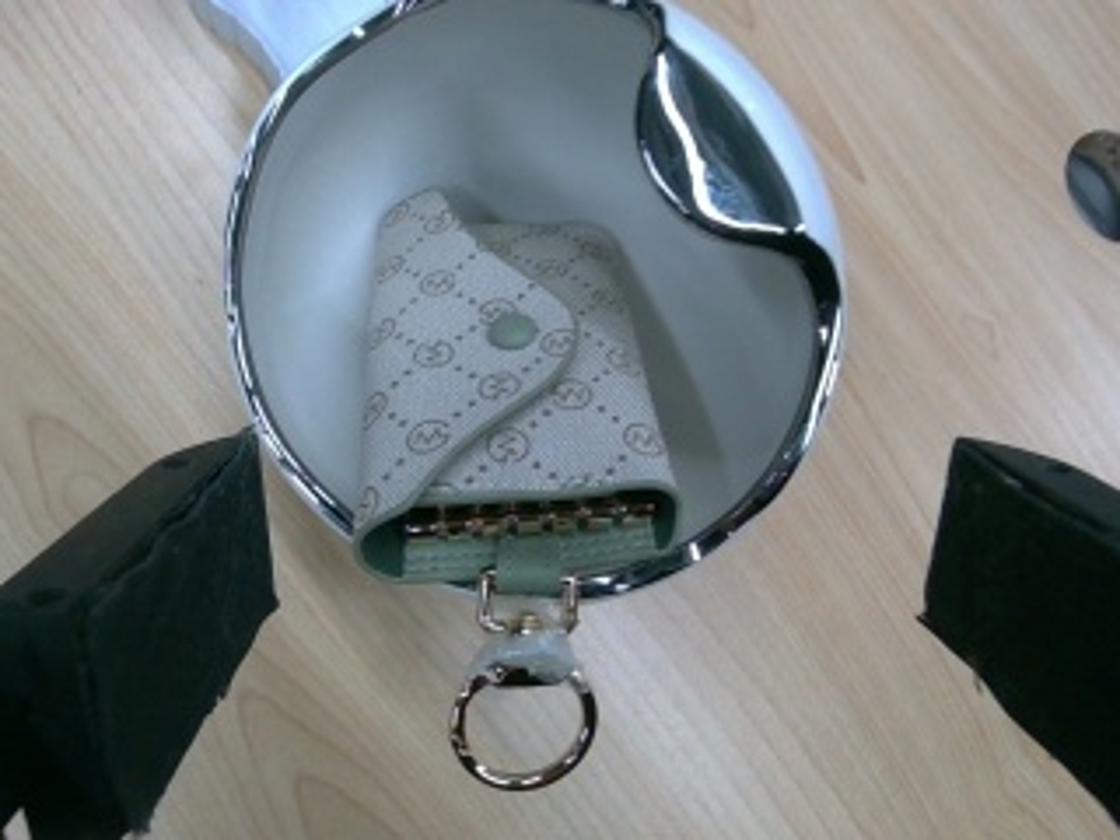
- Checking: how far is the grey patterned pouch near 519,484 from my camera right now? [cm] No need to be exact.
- 14 cm from the camera.
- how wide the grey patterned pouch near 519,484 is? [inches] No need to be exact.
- My estimate is 2 in.
